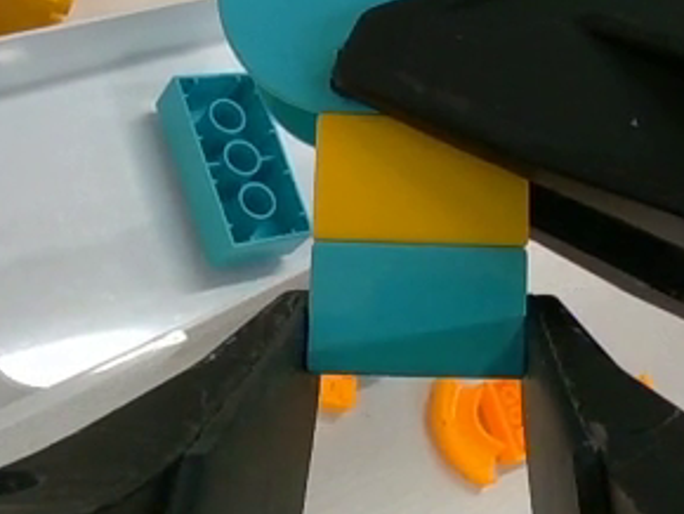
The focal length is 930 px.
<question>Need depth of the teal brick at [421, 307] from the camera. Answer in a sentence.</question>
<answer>In this image, the depth of the teal brick at [421, 307] is roughly 138 mm.</answer>
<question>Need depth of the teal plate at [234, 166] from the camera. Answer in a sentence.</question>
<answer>In this image, the depth of the teal plate at [234, 166] is roughly 325 mm.</answer>
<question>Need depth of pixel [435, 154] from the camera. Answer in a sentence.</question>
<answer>In this image, the depth of pixel [435, 154] is roughly 139 mm.</answer>
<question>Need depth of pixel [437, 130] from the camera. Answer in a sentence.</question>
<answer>In this image, the depth of pixel [437, 130] is roughly 131 mm.</answer>
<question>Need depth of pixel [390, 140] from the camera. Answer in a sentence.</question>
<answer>In this image, the depth of pixel [390, 140] is roughly 140 mm.</answer>
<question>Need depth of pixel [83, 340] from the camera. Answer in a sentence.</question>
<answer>In this image, the depth of pixel [83, 340] is roughly 293 mm.</answer>
